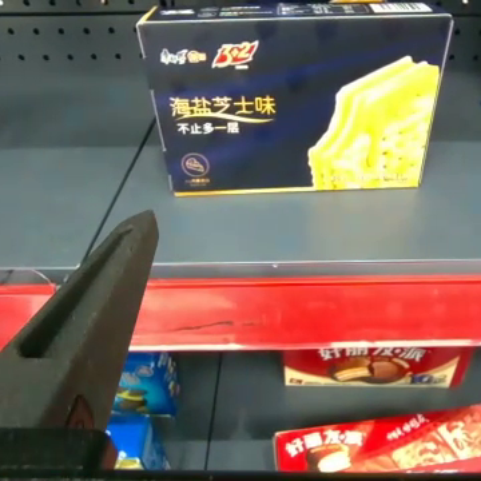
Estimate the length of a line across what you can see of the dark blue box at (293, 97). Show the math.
Actual size ~ 15.7 cm
Edges: (152, 102), (438, 92)
Apparent size = sqrt((438 - 152)**2 + (102 - 92)**2) = 286 px
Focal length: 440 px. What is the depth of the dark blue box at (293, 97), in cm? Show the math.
Depth = focal length * actual size / apparent size = 440 * 15.7 / 286 = 24.2 cm
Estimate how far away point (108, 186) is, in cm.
29.0
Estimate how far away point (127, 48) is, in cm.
42.5
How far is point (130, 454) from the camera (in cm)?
43.4
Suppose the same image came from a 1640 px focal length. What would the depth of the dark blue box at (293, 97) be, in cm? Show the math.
Depth = focal length * actual size / apparent size = 1640 * 15.7 / 286 = 90.0 cm
